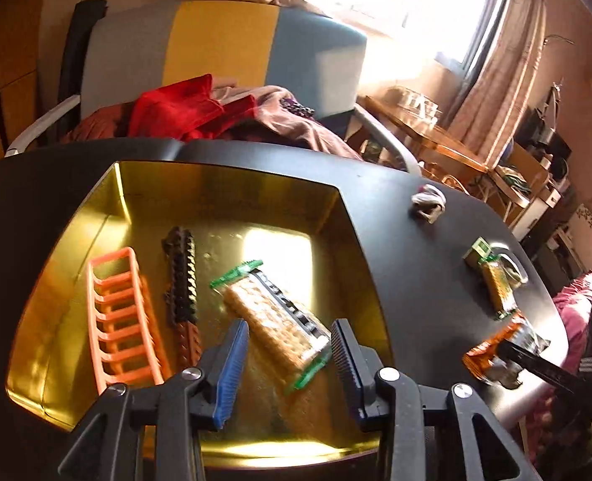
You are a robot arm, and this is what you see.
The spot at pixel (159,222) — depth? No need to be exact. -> 26 centimeters.
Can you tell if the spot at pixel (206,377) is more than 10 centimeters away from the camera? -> No.
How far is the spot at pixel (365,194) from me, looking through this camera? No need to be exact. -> 42 centimeters.
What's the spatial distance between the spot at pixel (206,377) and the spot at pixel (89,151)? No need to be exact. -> 50 centimeters.
